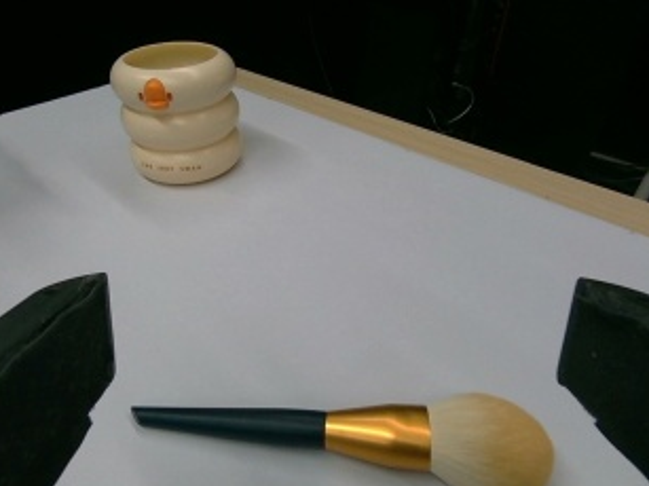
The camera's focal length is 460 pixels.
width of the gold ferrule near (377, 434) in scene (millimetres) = 24
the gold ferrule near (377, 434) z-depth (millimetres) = 203
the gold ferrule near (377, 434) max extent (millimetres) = 45
